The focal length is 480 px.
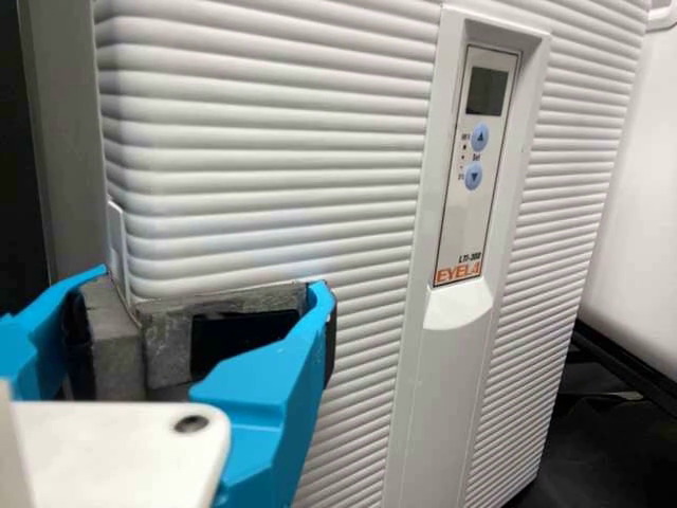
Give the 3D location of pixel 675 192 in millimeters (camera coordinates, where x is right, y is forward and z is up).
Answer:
(247, 346, 43)

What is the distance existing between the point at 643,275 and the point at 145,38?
390mm

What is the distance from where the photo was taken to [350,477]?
0.262 m

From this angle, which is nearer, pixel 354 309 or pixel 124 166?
pixel 124 166

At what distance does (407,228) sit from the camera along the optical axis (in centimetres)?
23.2

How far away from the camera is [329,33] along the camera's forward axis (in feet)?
0.574

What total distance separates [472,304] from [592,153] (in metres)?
0.141

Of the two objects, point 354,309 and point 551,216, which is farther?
point 551,216

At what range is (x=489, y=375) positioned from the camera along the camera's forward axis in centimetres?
32.6

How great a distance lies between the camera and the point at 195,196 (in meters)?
0.165

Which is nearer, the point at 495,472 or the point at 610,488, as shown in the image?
the point at 495,472

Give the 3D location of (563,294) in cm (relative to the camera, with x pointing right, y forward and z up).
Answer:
(17.5, 36.6, -3.4)

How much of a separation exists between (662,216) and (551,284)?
0.334ft

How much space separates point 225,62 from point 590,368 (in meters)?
0.655

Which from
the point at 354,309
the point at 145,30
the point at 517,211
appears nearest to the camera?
the point at 145,30

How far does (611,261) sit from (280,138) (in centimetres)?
34.6

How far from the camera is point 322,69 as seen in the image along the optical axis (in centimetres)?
17.7

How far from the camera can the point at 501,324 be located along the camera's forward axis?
318mm

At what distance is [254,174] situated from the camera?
0.573 ft

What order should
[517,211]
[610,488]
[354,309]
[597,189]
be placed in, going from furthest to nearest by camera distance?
[610,488] → [597,189] → [517,211] → [354,309]

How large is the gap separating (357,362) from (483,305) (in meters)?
0.099

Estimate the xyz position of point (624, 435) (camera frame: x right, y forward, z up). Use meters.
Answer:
(0.329, 0.542, -0.210)

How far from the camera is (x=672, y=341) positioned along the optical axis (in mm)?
360
